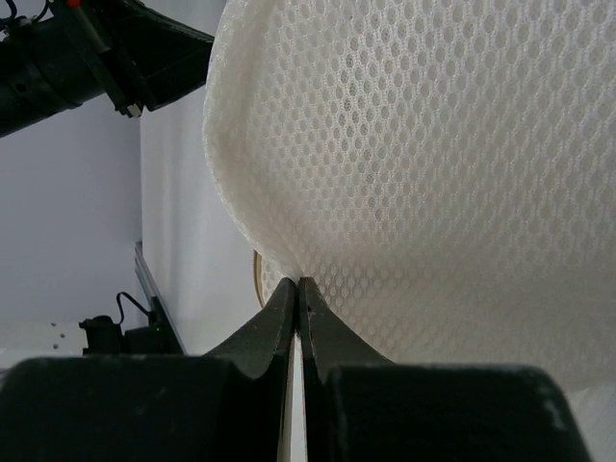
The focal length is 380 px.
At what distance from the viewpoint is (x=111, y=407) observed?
31 mm

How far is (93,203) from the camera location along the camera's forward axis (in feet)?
2.598

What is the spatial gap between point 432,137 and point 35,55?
0.282 m

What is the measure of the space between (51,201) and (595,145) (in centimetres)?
87.7

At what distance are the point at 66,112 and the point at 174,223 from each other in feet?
1.157

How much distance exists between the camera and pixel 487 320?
0.133 meters

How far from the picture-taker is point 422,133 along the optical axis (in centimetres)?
12.9

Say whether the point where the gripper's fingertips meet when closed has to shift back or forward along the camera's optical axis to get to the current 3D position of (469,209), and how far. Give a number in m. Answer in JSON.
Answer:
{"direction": "back", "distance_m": 0.020}

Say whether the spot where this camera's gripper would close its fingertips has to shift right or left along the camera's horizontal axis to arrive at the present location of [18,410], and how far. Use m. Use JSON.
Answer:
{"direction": "left", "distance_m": 0.020}

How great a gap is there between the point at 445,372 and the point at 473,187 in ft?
0.349

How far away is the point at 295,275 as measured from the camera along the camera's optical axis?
0.480 feet

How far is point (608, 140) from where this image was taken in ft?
0.336

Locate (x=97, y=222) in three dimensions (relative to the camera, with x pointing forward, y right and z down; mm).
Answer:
(814, -457, -25)

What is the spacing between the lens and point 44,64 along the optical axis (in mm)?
261

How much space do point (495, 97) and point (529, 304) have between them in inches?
2.71

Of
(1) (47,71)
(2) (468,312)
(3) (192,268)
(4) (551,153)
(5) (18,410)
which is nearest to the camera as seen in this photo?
(5) (18,410)

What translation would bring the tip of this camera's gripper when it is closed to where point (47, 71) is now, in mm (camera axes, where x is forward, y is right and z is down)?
(114, -180, -135)

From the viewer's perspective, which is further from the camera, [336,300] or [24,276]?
[24,276]

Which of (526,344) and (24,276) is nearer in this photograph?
(526,344)

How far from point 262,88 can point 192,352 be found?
48.1 centimetres

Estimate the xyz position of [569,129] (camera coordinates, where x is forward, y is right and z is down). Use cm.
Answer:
(10.7, 7.5, -3.0)

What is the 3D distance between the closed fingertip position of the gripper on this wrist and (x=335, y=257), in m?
0.018

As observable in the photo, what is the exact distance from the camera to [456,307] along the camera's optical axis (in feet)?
0.453

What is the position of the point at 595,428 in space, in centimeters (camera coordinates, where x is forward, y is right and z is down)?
(12.1, 9.3, 6.3)

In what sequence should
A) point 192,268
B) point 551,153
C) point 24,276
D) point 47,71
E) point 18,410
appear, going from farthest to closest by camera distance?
point 24,276 → point 192,268 → point 47,71 → point 551,153 → point 18,410

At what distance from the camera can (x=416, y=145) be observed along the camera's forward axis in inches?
5.16

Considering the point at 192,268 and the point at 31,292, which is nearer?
the point at 192,268
